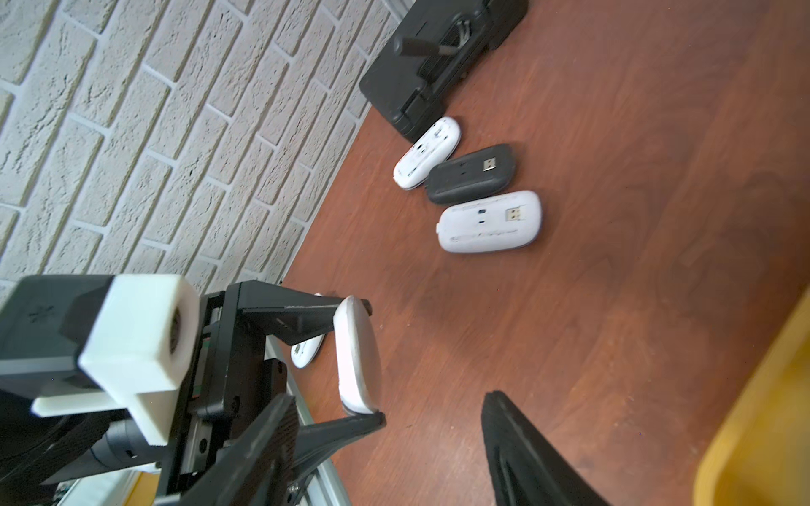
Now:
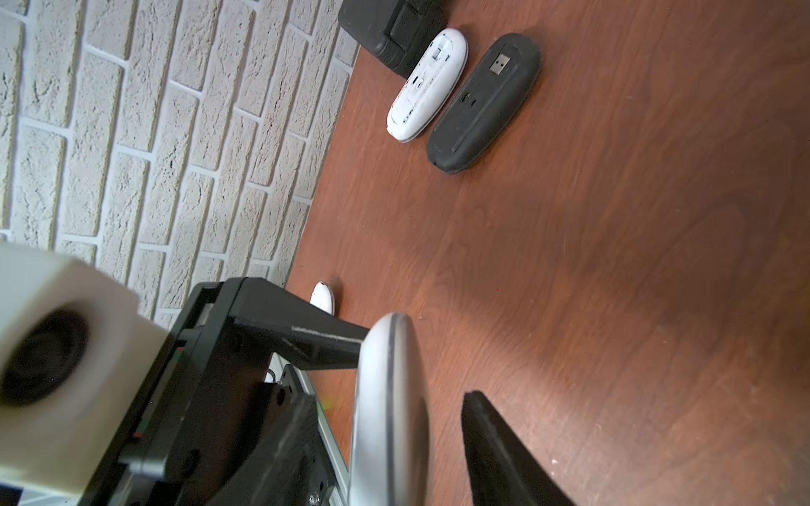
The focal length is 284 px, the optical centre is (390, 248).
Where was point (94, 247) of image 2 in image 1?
[100, 236]
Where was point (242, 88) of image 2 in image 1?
[266, 120]
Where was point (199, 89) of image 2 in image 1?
[230, 115]
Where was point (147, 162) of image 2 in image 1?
[170, 168]
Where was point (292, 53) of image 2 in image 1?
[312, 100]
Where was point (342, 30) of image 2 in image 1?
[356, 90]
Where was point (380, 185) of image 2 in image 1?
[381, 219]
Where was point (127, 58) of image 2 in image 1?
[175, 81]
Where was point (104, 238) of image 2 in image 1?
[112, 229]
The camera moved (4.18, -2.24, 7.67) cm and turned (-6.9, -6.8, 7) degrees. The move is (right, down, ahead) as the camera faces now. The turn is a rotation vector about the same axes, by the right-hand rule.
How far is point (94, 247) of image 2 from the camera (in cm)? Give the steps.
Same point in image 1: (100, 236)
Lens distortion: small
Corrected for the turn = (100, 236) rotated by (6.9, 6.8, -7) degrees = (159, 235)
Shift in x = 159 - 94 = 65 px
Pixels from centre = 159 - 390 = -231 px
Depth = (focal length × move right - pixels from centre × move ahead) / shift = (284 × 4.18 - (-231) × 7.67) / 65 = (1187.12 - (-1771.77)) / 65 = 2958.89 / 65 = 45.5 cm
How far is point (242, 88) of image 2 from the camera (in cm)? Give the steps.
Same point in image 1: (266, 120)
Lens distortion: small, but non-square pixels can throw off triangulation
Depth by eye ≈ 48.9 cm
